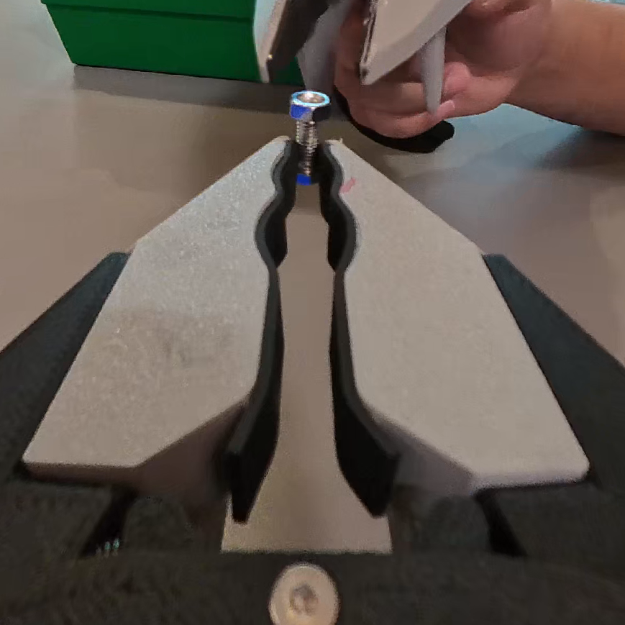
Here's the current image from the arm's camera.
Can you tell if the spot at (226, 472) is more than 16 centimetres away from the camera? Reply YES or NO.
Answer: NO
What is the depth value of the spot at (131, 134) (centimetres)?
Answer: Around 35.9 centimetres
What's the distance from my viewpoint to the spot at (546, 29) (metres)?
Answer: Around 0.254 metres
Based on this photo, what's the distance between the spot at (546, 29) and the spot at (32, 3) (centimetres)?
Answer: Around 46.9 centimetres
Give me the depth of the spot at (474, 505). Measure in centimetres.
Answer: Around 6.6 centimetres
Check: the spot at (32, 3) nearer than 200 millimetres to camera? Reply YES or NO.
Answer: NO
